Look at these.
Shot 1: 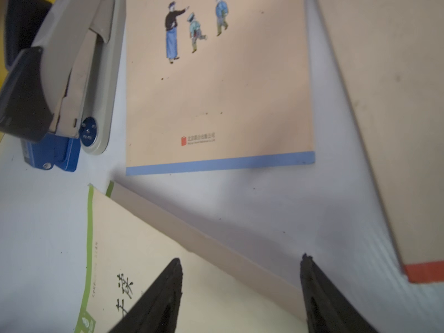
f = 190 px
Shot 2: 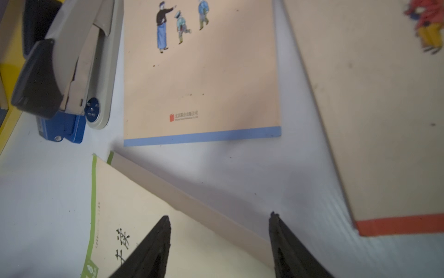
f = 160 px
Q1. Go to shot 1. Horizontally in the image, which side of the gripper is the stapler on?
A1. Left.

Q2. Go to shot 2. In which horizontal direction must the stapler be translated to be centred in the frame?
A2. Right.

